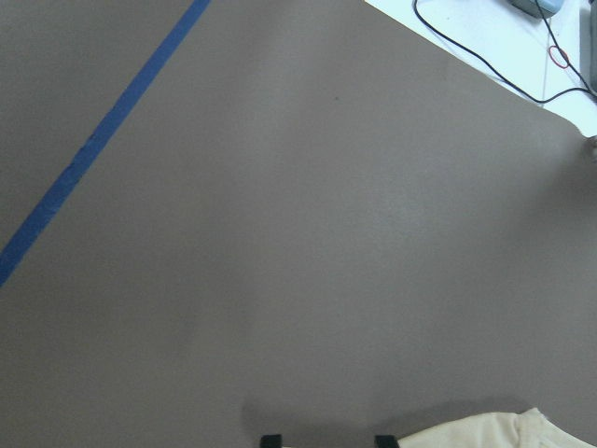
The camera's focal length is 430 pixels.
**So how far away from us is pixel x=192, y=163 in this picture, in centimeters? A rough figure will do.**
Depth: 27 cm.

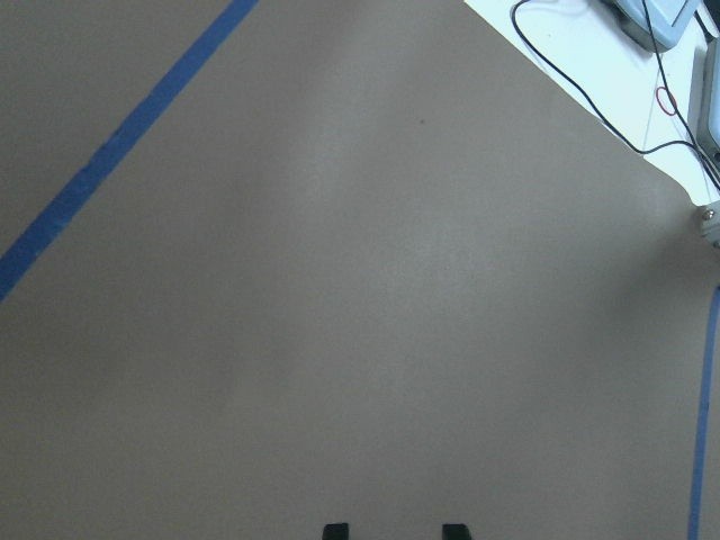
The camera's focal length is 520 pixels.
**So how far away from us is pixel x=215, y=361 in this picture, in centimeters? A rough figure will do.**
Depth: 22 cm.

